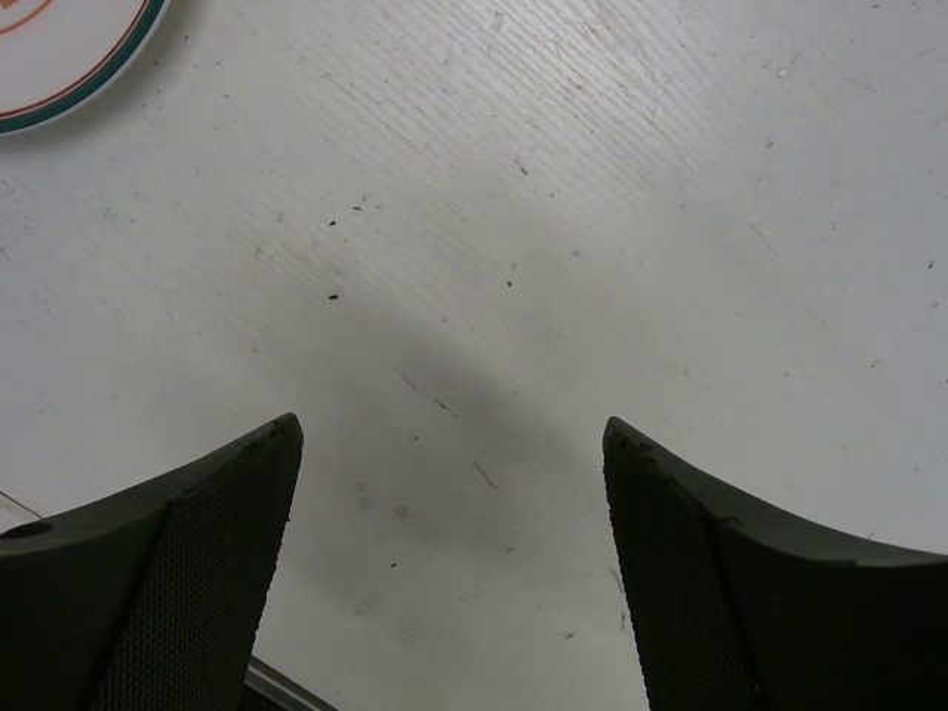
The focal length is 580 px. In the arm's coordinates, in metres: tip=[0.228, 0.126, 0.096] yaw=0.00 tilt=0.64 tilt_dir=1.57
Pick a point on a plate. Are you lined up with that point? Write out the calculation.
Plate: pixel (64, 48)
Where the gripper would land if it went straight down: (459, 353)
Error right in the image ~ -0.133 m
Error up in the image ~ 0.108 m
Image right, in the arm's axes = (cos(yaw), sin(yaw)) = (cos(0.00), sin(0.00)) = (1.000, 0.000)
Image up, in the arm's axes = (-sin(yaw), cos(yaw)) = (0.000, 1.000)
Move = error right * image right + error up * image up = -0.133 * (1.000, 0.000) + 0.108 * (0.000, 1.000) = (-0.133, 0.108) m
New position = tip + move = (0.228, 0.126) + (-0.133, 0.108) = (0.095, 0.234) m
Length of the move = sqrt((-0.133)**2 + 0.108**2) = 0.171 m
Lined up (within 0.02 m)? 0.171 >= 0.02, so no
